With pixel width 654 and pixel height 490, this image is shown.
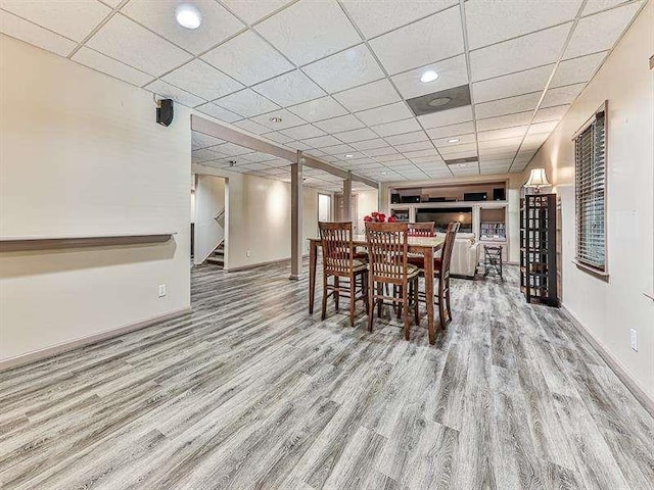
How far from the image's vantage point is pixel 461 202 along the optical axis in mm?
8258

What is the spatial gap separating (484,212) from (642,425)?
24.2 feet

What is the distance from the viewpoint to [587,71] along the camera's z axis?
255cm

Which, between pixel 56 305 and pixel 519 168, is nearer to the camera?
pixel 56 305

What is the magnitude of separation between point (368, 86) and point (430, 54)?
696 mm

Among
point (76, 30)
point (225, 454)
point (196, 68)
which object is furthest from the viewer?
point (196, 68)

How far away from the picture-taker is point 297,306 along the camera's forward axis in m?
3.77

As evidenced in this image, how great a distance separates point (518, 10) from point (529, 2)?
7 cm

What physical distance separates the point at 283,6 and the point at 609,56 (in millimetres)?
2602

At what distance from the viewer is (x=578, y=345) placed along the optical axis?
2527mm

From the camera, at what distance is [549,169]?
14.2 ft

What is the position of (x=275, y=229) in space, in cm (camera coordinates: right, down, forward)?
(-145, -44, 794)

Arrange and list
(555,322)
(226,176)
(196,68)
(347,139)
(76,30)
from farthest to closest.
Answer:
1. (226,176)
2. (347,139)
3. (555,322)
4. (196,68)
5. (76,30)

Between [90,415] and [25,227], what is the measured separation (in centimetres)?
161

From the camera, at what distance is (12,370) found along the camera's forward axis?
211cm

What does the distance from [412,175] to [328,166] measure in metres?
2.67

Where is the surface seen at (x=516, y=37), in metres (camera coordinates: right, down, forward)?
(1.40, -1.54, 2.09)

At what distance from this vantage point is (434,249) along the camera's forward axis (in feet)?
8.85

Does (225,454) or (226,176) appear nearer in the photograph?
(225,454)

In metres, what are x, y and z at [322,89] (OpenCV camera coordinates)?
(-0.05, -1.61, 2.93)

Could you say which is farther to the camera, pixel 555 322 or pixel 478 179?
pixel 478 179

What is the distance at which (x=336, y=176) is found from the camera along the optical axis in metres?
6.96

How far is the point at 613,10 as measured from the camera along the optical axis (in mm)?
1833
